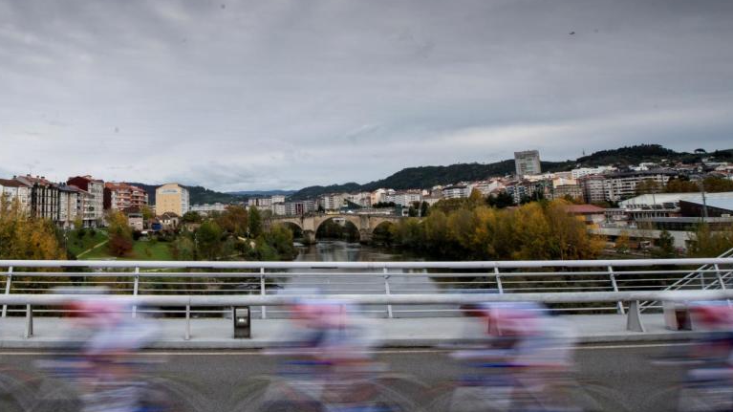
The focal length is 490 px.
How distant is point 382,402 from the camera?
183 inches

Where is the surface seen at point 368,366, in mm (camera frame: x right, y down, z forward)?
(9, 1467, 4393)

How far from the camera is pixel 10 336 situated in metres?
7.27

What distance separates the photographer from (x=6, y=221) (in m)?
33.1

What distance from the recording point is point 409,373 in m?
6.30

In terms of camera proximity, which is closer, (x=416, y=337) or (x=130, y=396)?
(x=130, y=396)

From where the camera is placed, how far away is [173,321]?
8.54 metres

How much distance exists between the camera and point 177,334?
7.69m

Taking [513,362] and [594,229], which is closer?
[513,362]

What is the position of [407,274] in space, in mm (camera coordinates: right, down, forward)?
(626, 1088, 7639)

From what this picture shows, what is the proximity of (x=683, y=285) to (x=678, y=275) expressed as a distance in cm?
1574

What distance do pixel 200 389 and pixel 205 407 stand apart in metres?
0.63

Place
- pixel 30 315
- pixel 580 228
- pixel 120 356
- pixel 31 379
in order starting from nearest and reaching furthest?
pixel 120 356, pixel 31 379, pixel 30 315, pixel 580 228

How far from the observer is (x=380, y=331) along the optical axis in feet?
27.0

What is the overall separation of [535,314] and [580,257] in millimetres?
46815

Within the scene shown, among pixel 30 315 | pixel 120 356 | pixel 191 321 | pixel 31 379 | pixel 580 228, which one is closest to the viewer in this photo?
pixel 120 356

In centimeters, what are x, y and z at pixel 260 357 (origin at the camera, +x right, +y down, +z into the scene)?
(-154, 220, 684)

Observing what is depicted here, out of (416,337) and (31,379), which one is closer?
(31,379)

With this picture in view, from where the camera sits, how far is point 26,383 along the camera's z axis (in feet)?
16.4

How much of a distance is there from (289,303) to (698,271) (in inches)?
321

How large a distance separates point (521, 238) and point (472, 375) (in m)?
50.4

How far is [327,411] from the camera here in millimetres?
4425

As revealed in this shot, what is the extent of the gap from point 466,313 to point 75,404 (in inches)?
256
